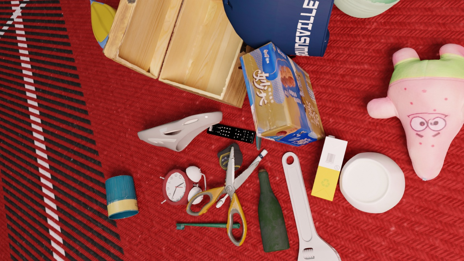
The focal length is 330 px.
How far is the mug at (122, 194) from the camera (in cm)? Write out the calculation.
Opposite edges: (117, 175), (124, 217)
True span across the view ≈ 12.3 cm
Span in the image = √((124 − 117)² + (217 − 175)²) = 43 px
Depth = focal length × true span / span in the image = 330 × 12.3 / 43 = 94.4 cm
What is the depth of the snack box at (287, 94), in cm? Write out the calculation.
Opposite edges: (268, 42), (295, 146)
True span across the view ≈ 21.0 cm
Span in the image = √((295 − 268)² + (146 − 42)²) = 107 px
Depth = focal length × true span / span in the image = 330 × 21.0 / 107 = 64.8 cm
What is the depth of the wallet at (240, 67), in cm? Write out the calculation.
Opposite edges: (238, 67), (296, 56)
True span across the view ≈ 13.2 cm
Span in the image = √((296 − 238)² + (67 − 56)²) = 59 px
Depth = focal length × true span / span in the image = 330 × 13.2 / 59 = 73.8 cm
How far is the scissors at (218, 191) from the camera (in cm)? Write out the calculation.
Opposite edges: (234, 146), (189, 214)
True span across the view ≈ 18.9 cm
Span in the image = √((234 − 189)² + (214 − 146)²) = 82 px
Depth = focal length × true span / span in the image = 330 × 18.9 / 82 = 76.1 cm
